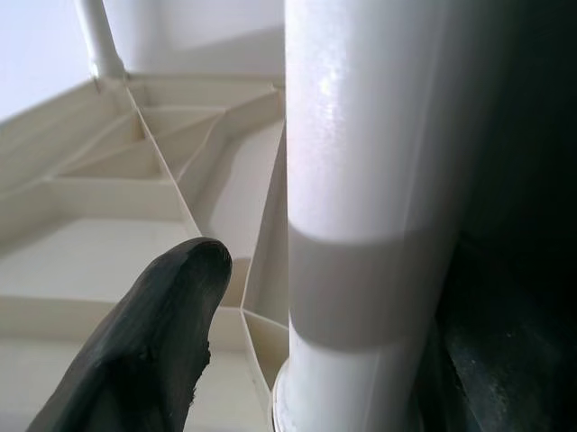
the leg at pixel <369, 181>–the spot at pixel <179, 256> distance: 43 mm
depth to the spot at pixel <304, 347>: 83 mm
